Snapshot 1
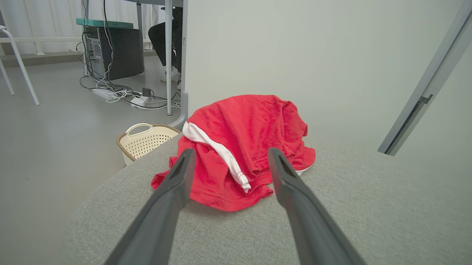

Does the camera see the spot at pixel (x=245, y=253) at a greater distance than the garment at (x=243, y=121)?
No.

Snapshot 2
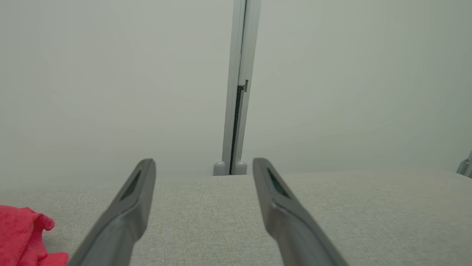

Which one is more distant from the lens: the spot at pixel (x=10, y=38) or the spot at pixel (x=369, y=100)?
spot at pixel (x=369, y=100)

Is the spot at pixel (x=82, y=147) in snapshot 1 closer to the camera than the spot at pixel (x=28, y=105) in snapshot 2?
No.

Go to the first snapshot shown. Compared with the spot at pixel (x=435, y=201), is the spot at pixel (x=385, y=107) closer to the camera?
No.

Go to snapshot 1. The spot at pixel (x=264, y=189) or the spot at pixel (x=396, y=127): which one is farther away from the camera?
spot at pixel (x=396, y=127)

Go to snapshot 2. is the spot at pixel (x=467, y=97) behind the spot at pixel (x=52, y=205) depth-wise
Yes.

